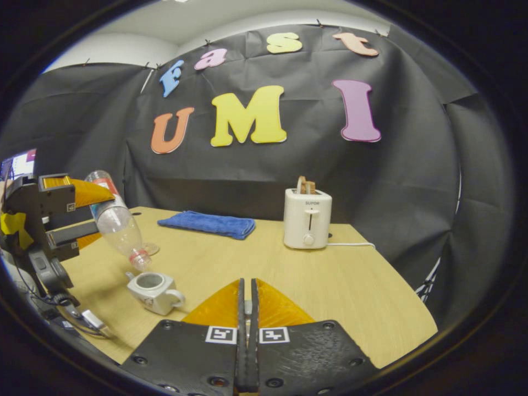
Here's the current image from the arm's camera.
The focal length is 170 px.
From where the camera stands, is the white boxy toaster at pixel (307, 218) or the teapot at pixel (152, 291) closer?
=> the teapot
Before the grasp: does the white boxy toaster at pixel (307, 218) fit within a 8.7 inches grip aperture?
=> yes
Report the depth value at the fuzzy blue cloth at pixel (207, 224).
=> approx. 24.2 inches
